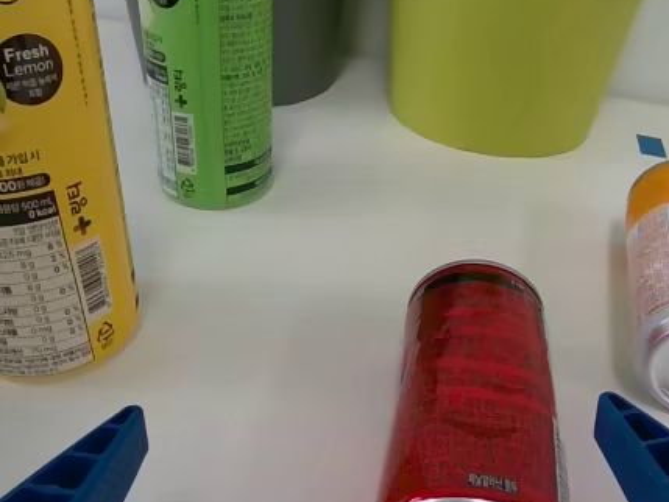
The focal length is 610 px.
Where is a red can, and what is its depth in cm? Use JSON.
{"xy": [474, 424], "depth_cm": 16.2}
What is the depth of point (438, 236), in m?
0.332
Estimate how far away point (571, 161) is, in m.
0.426
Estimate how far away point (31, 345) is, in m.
0.209
